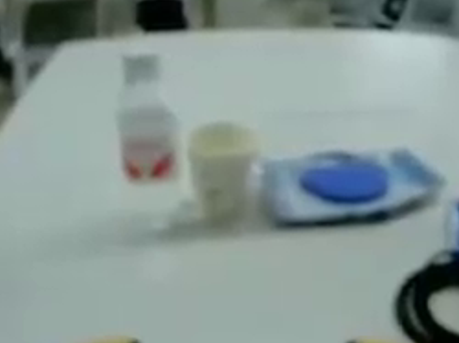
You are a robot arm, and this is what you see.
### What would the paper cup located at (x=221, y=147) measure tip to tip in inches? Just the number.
3.9

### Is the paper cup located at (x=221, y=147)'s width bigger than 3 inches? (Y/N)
N

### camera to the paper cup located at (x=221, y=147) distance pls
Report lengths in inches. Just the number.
14.4

